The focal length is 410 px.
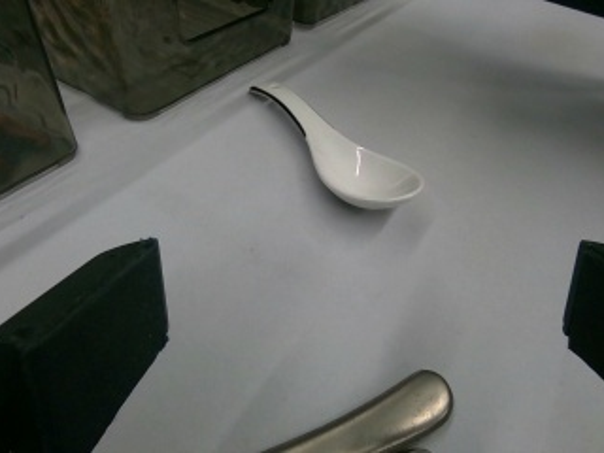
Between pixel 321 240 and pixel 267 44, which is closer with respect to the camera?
pixel 321 240

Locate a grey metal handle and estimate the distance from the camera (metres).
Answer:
(382, 419), 0.129 metres

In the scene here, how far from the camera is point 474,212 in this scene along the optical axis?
206 millimetres

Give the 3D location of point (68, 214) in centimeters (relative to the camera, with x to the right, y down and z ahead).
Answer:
(-9.7, -0.5, 17.8)

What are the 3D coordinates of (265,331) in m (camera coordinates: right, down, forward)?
(-0.013, 0.038, 0.151)

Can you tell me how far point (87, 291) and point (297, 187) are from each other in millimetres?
144

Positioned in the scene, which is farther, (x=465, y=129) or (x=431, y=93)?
(x=431, y=93)

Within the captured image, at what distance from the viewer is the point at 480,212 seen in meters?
0.207

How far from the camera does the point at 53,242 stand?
0.167m

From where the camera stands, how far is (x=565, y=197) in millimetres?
222

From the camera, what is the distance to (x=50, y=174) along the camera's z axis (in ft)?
0.629

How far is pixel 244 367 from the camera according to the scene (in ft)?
0.464

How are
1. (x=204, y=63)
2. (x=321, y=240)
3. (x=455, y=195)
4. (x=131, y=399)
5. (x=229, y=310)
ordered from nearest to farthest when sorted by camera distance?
1. (x=131, y=399)
2. (x=229, y=310)
3. (x=321, y=240)
4. (x=455, y=195)
5. (x=204, y=63)

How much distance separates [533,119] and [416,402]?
0.760ft

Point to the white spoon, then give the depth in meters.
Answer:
[344,157], 0.208 meters

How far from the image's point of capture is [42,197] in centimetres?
18.3

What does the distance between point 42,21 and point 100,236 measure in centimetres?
12.7

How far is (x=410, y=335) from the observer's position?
0.509ft

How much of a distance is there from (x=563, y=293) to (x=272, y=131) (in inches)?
6.60
